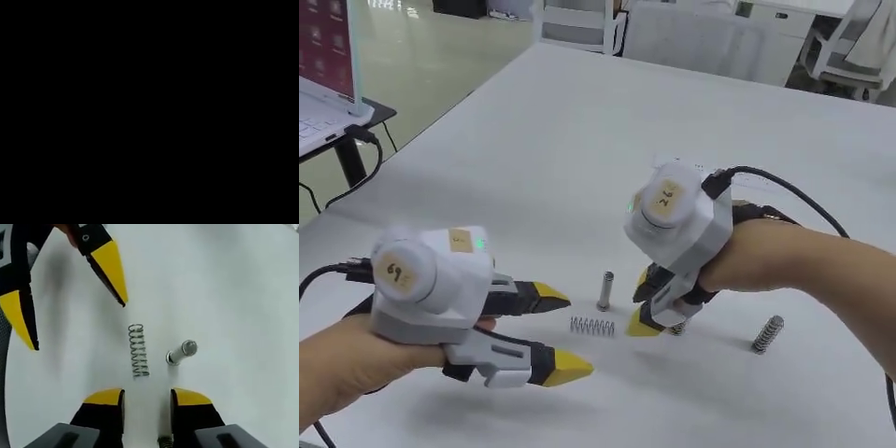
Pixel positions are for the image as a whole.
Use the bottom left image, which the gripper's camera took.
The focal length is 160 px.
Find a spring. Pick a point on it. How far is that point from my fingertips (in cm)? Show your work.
Where the fingertips would meet: pixel (146, 395), depth ~ 12.5 cm
Spring: pixel (138, 350), depth ~ 16.2 cm
Ahead = object depth - fingertip depth = 16.2 - 12.5 = 3.7 cm
Right of the fingertips ~ -0.8 cm
Down from the fingertips ~ -3.3 cm
Distance = sqrt(ahead**2 + right**2 + down**2) = sqrt(3.7**2 + (-0.8)**2 + (-3.3)**2) = 5.0 cm
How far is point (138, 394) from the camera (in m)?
0.146
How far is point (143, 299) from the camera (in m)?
0.184
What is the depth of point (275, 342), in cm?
16.7
